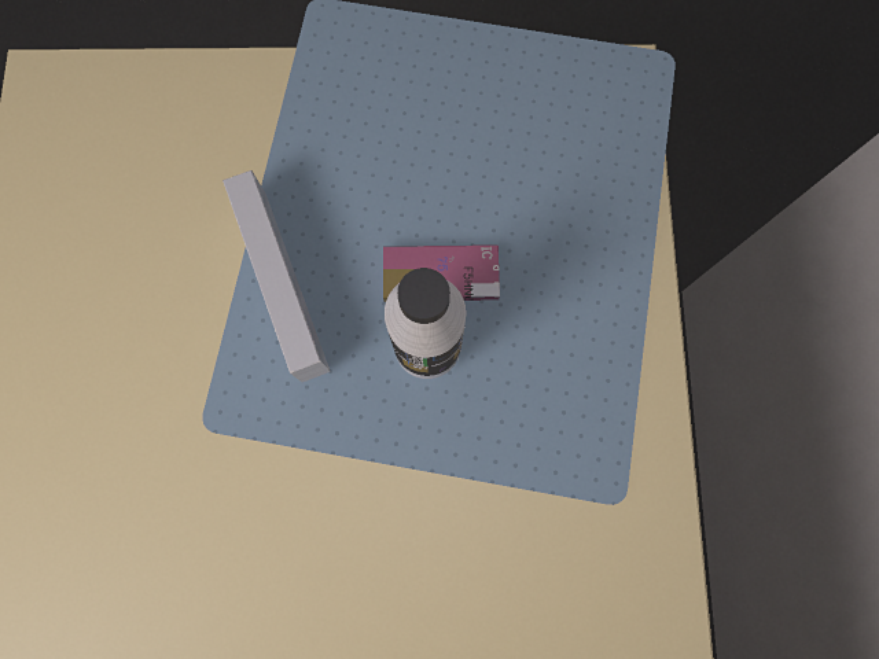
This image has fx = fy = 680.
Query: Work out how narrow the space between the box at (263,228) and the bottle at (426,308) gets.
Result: 5.2cm.
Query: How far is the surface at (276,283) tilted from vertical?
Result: 90°.
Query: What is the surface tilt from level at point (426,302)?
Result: 0°.
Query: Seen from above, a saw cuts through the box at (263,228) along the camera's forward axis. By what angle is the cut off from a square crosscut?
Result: 68°.
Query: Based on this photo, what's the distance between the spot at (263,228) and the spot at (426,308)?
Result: 18.4cm.
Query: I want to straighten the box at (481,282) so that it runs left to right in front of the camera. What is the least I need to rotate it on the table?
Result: 1°.
